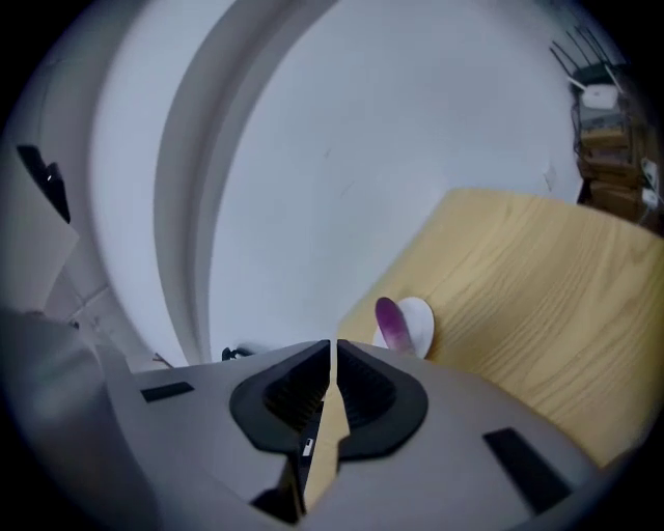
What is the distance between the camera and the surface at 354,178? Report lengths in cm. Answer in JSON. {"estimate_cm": 39}
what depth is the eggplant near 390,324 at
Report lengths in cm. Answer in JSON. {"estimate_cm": 28}
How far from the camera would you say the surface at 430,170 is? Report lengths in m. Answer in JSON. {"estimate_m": 0.35}
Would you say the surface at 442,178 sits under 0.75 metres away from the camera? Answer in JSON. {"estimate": true}
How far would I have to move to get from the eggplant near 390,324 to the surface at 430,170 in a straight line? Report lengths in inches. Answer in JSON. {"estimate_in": 16}
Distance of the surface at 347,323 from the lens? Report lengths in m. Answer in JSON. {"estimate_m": 0.56}
